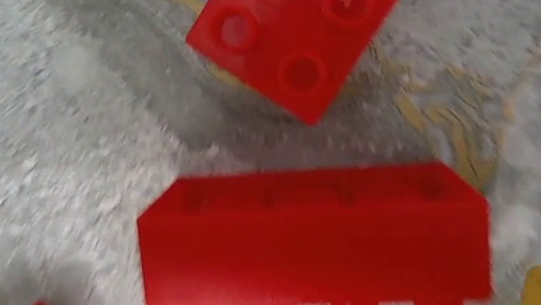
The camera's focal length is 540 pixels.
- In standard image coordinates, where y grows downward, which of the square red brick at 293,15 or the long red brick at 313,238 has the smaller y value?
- the square red brick
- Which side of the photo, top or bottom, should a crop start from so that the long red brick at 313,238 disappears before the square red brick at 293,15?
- bottom
